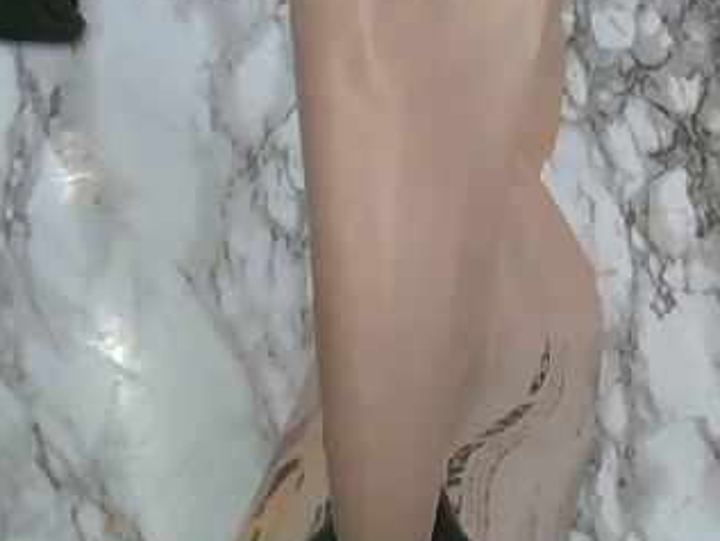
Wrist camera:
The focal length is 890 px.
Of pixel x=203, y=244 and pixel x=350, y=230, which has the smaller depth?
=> pixel x=350, y=230
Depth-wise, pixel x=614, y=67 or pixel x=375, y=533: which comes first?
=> pixel x=375, y=533
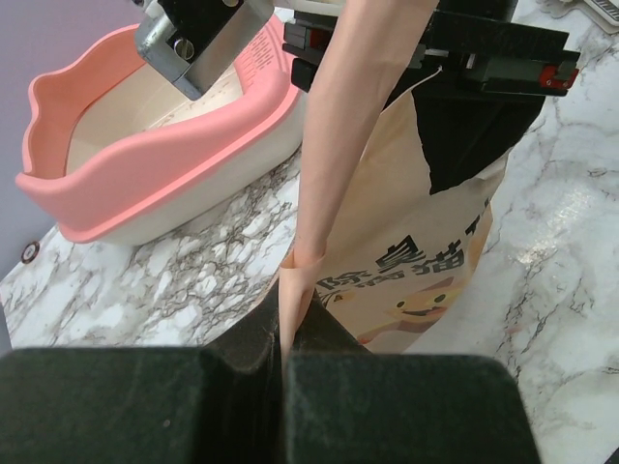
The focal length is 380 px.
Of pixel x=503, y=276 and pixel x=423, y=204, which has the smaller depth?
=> pixel x=423, y=204
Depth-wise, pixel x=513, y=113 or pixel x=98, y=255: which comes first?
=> pixel x=513, y=113
